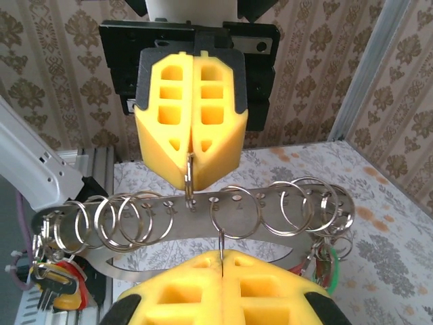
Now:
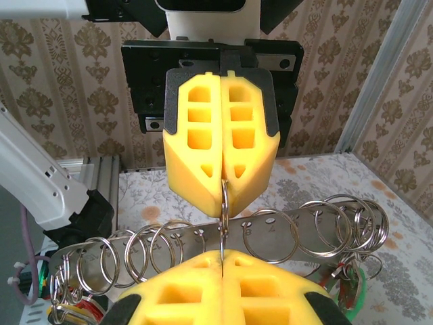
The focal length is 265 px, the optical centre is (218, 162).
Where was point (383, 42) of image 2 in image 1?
[374, 29]
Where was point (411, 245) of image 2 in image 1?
[401, 227]
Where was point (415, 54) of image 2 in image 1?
[405, 40]
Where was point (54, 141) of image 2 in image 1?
[47, 132]
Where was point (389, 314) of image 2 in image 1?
[380, 292]
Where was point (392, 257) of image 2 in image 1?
[383, 239]
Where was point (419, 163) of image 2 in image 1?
[410, 148]
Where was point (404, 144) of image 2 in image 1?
[396, 130]
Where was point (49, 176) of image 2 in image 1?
[43, 161]
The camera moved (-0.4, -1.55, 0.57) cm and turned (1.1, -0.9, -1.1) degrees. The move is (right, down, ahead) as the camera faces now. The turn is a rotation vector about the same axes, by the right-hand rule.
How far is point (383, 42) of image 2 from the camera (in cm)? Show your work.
In image 1: (374, 29)
Lens distortion: small
Without the rotation = (374, 29) rotated by (-1.1, 0.9, 1.1) degrees = (381, 37)
Disparity in y = 37 - 42 = -5 px, too small to triangulate
Depth by eye ~ 70.3 cm
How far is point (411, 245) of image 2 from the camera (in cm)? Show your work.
In image 1: (401, 227)
Lens distortion: small
Without the rotation = (401, 227) rotated by (-1.1, 0.9, 1.1) degrees = (407, 237)
Disparity in y = 237 - 245 = -8 px, too small to triangulate
Depth by eye ~ 56.9 cm
